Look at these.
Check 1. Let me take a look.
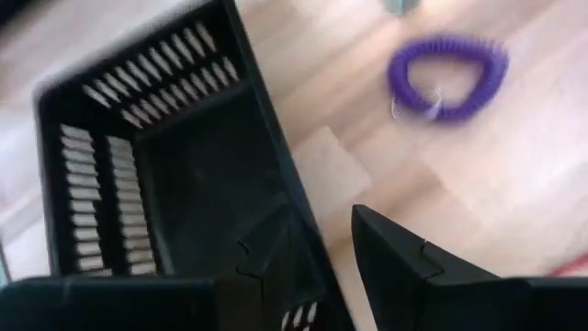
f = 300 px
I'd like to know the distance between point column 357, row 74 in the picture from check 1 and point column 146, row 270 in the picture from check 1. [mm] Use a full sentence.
As the crow flies, point column 357, row 74 in the picture from check 1 to point column 146, row 270 in the picture from check 1 is 160 millimetres.
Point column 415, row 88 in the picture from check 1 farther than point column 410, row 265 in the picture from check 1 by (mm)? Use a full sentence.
Along the optical axis, point column 415, row 88 in the picture from check 1 is offset behind point column 410, row 265 in the picture from check 1 by 94 millimetres.
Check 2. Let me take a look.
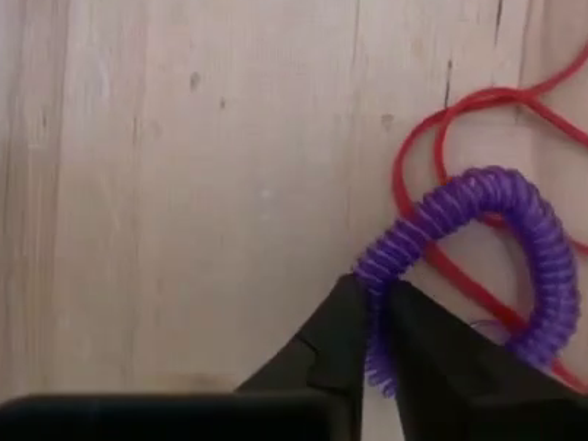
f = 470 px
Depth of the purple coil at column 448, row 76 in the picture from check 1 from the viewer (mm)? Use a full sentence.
Along the camera's viewing axis, the purple coil at column 448, row 76 in the picture from check 1 is 154 millimetres out.
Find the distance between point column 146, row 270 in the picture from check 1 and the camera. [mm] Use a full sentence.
Seen from the camera, point column 146, row 270 in the picture from check 1 lies at a depth of 162 millimetres.
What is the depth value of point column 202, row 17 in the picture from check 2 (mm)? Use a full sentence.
Point column 202, row 17 in the picture from check 2 appears at a camera distance of 113 millimetres.
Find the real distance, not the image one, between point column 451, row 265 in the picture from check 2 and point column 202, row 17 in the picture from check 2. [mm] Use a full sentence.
The straight-line distance between point column 451, row 265 in the picture from check 2 and point column 202, row 17 in the picture from check 2 is 83 millimetres.
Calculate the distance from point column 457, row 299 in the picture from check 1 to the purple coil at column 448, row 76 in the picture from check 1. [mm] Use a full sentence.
A string stretched from point column 457, row 299 in the picture from check 1 to the purple coil at column 448, row 76 in the picture from check 1 would measure 138 millimetres.
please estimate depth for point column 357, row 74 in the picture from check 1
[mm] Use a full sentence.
The camera sees point column 357, row 74 in the picture from check 1 at a depth of 167 millimetres.
